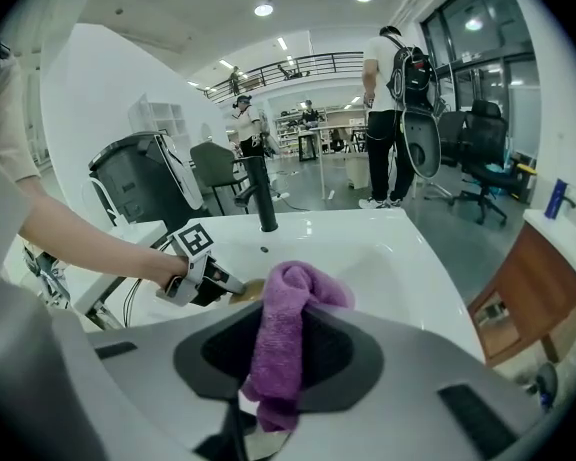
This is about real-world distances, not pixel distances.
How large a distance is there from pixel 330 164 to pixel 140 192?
293.0 centimetres

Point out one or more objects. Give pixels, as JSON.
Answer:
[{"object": "purple cloth", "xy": [290, 323]}]

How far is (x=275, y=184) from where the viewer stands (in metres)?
2.214

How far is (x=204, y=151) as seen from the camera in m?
1.036

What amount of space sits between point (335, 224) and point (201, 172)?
1314 mm

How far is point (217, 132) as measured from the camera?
2.859 m

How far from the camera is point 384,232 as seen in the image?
30.7 centimetres

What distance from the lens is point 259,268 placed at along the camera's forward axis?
0.307m

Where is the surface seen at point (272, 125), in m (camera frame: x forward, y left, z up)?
(3.920, 0.434, 3.129)

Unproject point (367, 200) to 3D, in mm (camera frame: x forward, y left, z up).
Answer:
(1382, -783, 290)

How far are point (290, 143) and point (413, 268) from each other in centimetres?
465.5

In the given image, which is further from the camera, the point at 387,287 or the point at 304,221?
the point at 304,221

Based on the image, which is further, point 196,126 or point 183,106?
point 196,126

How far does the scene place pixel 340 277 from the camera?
25.2 cm

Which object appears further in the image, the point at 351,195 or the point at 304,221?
the point at 351,195

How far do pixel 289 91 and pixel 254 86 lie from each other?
1133mm

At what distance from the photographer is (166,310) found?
0.229 metres

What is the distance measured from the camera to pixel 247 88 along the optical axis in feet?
11.452
